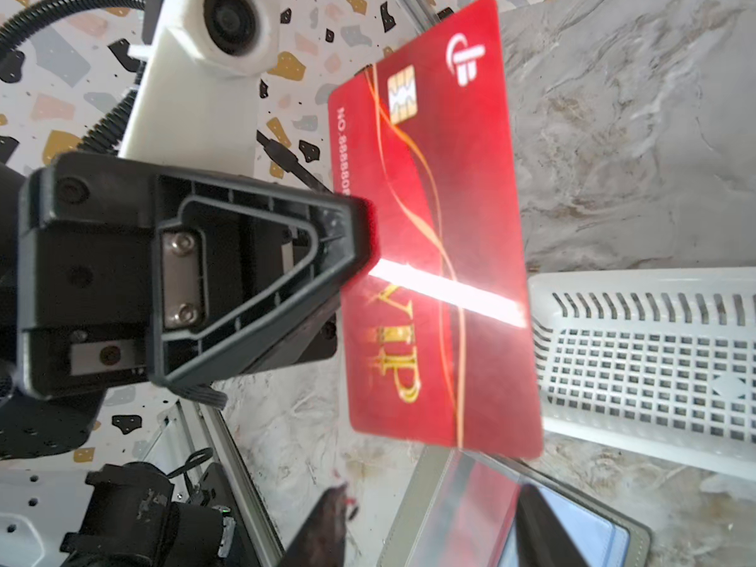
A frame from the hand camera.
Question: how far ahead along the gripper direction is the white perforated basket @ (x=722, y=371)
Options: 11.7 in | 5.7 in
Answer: 5.7 in

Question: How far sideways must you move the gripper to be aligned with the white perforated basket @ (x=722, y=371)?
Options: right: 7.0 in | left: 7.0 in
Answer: right: 7.0 in

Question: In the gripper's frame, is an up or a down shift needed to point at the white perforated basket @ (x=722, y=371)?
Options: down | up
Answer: down

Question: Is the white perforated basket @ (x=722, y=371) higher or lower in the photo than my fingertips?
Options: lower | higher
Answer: higher

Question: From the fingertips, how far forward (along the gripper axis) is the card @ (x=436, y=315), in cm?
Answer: 1.9 cm

